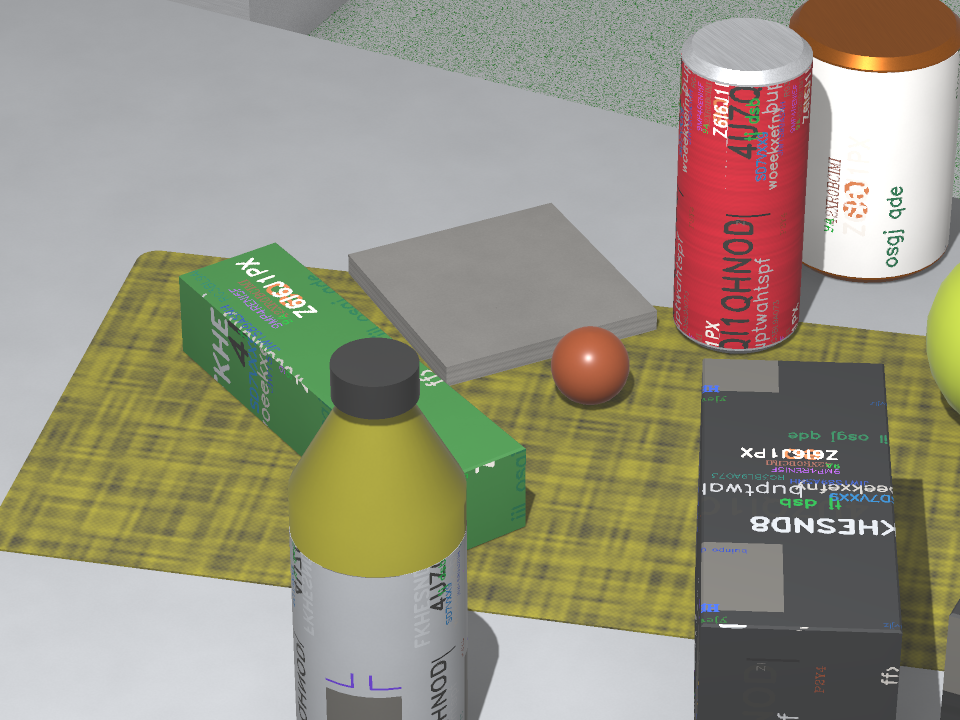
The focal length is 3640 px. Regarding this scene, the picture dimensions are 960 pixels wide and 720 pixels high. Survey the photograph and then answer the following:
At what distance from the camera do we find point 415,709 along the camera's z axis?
1.259 m

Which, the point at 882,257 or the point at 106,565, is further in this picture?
the point at 882,257

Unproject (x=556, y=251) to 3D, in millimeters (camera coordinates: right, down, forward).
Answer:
(33, -47, 1566)

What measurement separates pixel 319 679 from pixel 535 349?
0.286 metres

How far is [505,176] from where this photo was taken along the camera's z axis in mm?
1640

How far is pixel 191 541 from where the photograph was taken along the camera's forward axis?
1.407 m

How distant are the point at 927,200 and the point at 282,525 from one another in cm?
32.5

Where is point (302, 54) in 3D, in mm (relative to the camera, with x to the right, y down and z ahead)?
(-85, -146, 1736)

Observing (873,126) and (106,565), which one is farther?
(873,126)

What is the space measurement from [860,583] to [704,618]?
57mm

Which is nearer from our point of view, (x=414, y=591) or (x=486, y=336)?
(x=414, y=591)

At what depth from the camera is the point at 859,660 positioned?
1217mm

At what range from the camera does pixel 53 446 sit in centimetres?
146.1

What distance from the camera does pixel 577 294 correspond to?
5.044 feet

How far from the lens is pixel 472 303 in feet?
5.025

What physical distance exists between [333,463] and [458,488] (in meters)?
0.045

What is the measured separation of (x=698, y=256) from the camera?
4.901 ft
